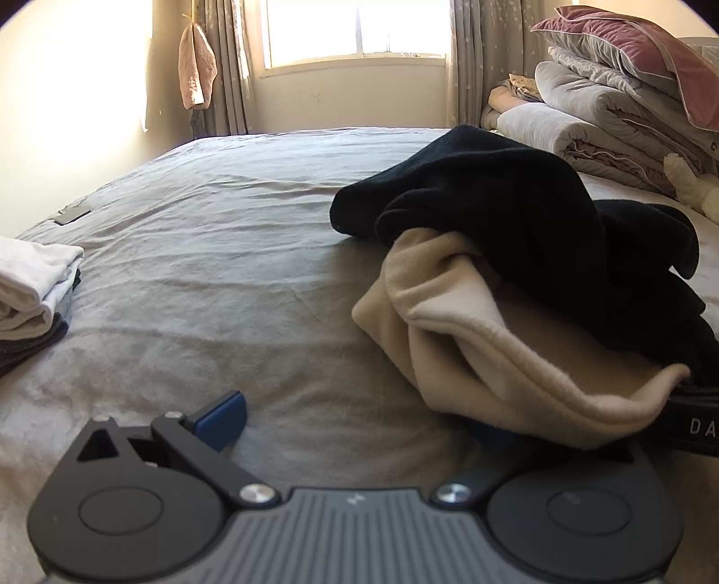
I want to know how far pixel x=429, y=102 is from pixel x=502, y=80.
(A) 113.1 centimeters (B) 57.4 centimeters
(B) 57.4 centimeters

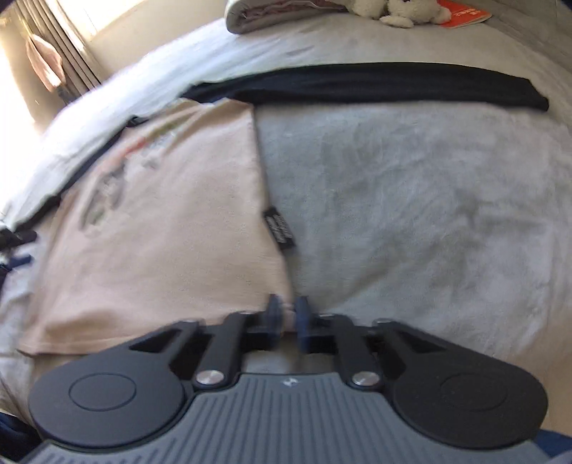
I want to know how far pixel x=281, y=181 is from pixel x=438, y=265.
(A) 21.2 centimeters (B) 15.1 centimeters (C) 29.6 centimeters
(B) 15.1 centimeters

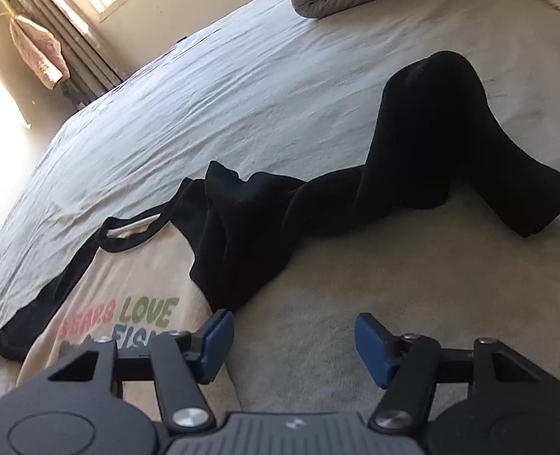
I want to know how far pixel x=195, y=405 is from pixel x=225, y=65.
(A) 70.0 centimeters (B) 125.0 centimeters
(A) 70.0 centimeters

